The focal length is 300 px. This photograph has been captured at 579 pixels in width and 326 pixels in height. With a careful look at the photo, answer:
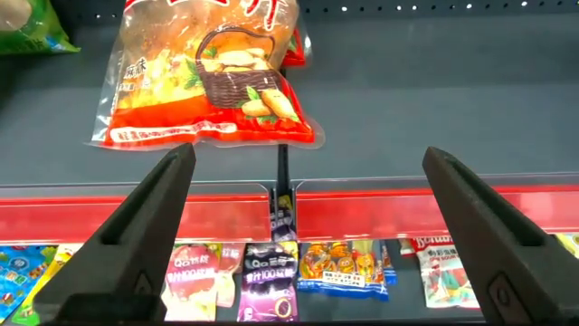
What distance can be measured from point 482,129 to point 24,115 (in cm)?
52.9

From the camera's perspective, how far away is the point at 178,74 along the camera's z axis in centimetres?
31.0

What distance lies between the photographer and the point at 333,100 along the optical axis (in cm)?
35.5

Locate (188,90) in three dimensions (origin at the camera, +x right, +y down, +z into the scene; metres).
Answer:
(-0.104, -0.080, 0.306)

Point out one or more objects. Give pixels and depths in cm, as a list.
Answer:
- bag [213, 72]: 30.1 cm

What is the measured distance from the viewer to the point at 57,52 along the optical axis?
1.450 ft

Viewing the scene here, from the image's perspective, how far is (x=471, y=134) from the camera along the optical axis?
0.994ft

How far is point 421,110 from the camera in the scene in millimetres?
332

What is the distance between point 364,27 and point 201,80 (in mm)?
300

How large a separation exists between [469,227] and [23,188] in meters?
0.369

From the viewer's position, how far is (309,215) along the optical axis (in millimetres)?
289

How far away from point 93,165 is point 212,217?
0.139m

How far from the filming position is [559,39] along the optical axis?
0.418 m

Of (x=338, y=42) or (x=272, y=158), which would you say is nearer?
(x=272, y=158)

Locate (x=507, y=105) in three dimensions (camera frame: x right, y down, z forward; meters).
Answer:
(0.247, -0.069, 0.329)

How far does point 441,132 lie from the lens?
1.011 ft

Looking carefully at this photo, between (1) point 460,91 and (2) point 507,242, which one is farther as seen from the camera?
(1) point 460,91

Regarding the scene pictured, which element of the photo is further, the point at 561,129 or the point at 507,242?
the point at 561,129
